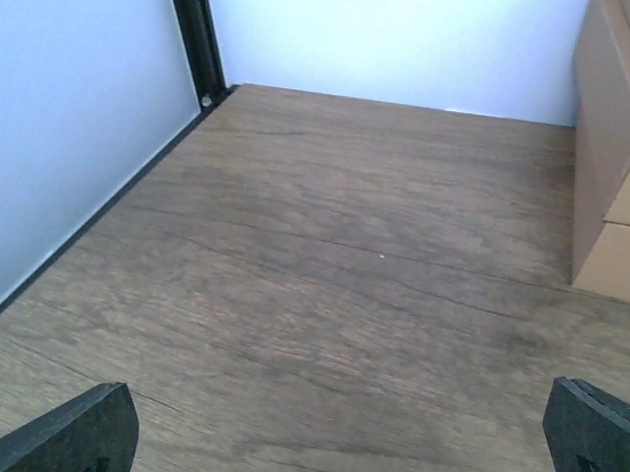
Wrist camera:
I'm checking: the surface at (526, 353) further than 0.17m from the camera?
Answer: Yes.
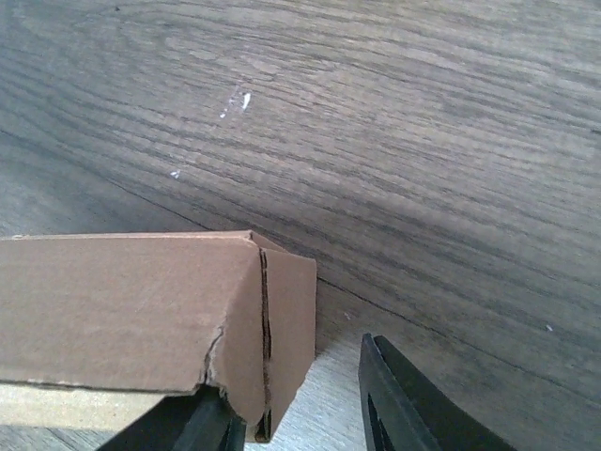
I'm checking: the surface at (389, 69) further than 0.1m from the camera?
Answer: Yes.
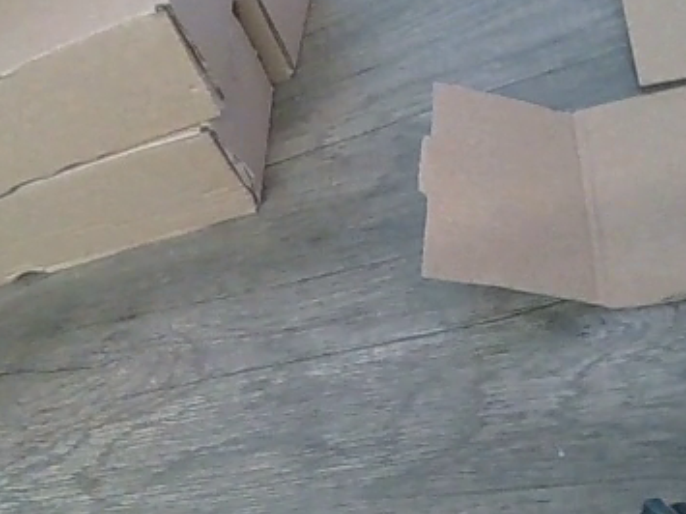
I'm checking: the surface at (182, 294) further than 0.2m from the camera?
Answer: Yes.
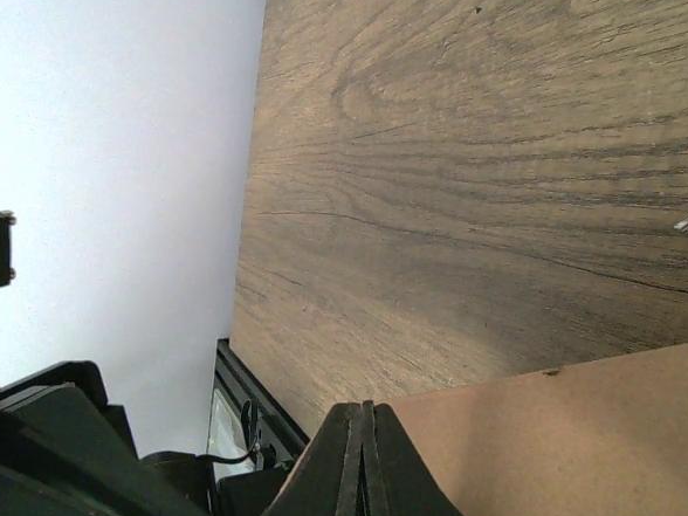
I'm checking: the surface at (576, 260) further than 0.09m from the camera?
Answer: Yes.
